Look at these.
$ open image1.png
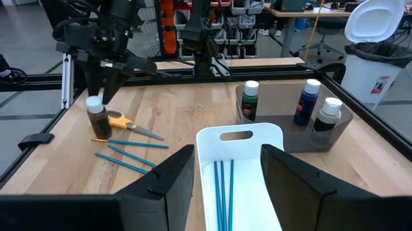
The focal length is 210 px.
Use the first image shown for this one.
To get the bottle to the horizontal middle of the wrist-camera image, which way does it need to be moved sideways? right
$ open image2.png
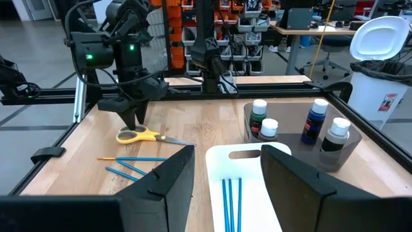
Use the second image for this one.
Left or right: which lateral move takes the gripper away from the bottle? left
